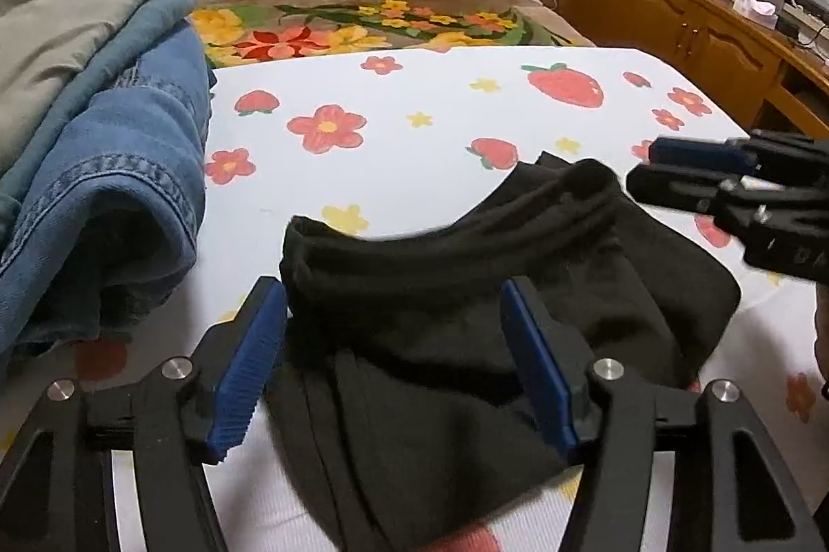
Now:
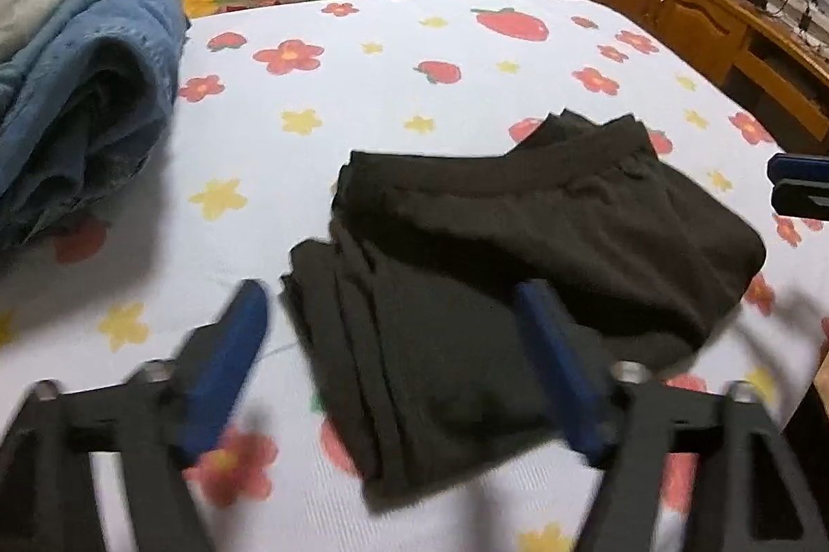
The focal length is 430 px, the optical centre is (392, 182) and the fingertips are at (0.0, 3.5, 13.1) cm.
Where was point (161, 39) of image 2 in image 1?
[179, 162]
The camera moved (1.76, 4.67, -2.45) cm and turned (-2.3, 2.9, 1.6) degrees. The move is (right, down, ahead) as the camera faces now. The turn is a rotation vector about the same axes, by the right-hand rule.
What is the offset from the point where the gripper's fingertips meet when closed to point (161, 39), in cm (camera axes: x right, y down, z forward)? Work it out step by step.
In image 1: (179, 162)
Lens distortion: too large to triangulate
Depth by eye ≈ 14.2 cm
Right of the camera ≈ -9.0 cm
Down from the camera ≈ -5.5 cm
Offset = (right, down, depth) - fingertips = (-9.0, -5.5, 14.2) - (0.0, 3.5, 13.1) = (-9.0, -9.0, 1.1) cm
Would the fingertips close on that exact spot? no
